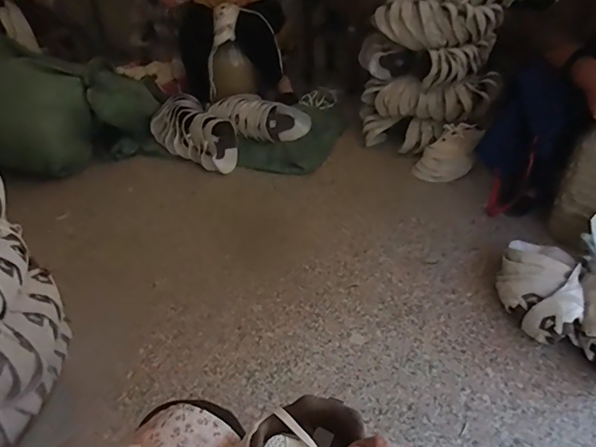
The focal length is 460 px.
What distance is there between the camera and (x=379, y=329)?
3.535ft

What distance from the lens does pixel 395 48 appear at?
176.4 cm

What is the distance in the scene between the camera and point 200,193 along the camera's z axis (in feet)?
5.233

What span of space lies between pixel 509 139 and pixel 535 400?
0.744 meters

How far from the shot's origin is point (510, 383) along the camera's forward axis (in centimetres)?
96.4

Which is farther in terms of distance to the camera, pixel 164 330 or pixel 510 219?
pixel 510 219

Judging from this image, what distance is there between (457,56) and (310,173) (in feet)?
2.190

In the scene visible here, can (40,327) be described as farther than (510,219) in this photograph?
No

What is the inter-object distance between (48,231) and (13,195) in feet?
0.670

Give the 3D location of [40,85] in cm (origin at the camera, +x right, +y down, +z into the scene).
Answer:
(-82.8, -44.3, 147.5)

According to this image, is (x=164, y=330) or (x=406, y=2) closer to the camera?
(x=164, y=330)

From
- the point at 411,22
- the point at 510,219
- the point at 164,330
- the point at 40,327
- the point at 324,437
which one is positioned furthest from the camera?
the point at 411,22

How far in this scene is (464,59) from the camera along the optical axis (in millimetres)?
1648

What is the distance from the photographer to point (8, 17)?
2070 millimetres

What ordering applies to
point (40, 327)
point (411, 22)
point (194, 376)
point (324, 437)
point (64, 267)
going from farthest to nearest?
point (411, 22)
point (64, 267)
point (194, 376)
point (40, 327)
point (324, 437)

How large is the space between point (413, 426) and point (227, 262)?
646 millimetres

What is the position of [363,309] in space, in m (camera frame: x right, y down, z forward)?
(0.161, 0.211, 1.131)

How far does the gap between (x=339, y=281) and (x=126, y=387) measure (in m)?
0.560

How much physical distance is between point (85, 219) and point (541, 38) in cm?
144.1

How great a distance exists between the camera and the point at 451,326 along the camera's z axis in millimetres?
1085

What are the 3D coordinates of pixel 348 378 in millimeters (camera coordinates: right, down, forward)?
(108, 329, 967)

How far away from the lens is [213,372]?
3.234ft

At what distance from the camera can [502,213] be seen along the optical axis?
1.407 meters
